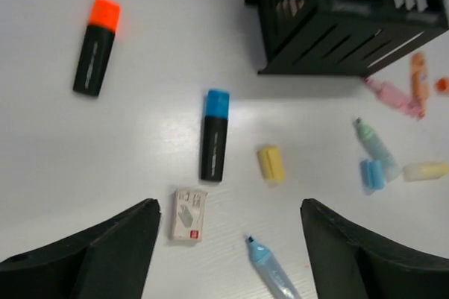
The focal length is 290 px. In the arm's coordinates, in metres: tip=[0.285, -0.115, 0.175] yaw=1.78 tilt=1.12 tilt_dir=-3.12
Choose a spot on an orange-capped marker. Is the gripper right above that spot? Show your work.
Orange-capped marker: at (98, 45)
Going straight down, the gripper lands at: (179, 217)
Gap right in the image ≈ -0.088 m
Gap up in the image ≈ 0.168 m
Image right, in the arm's axes = (cos(yaw), sin(yaw)) = (cos(1.78), sin(1.78)) = (-0.208, 0.978)
Image up, in the arm's axes = (-sin(yaw), cos(yaw)) = (-0.978, -0.208)
Move = gap right × image right + gap up × image up = -0.088 × (-0.208, 0.978) + 0.168 × (-0.978, -0.208) = (-0.146, -0.121) m
New position = tip + move = (0.285, -0.115) + (-0.146, -0.121) = (0.139, -0.236) m
Length of the move = √((-0.146)² + (-0.121)²) = 0.190 m
Lined up (within 0.02 m)? 0.190 ≥ 0.02, so no
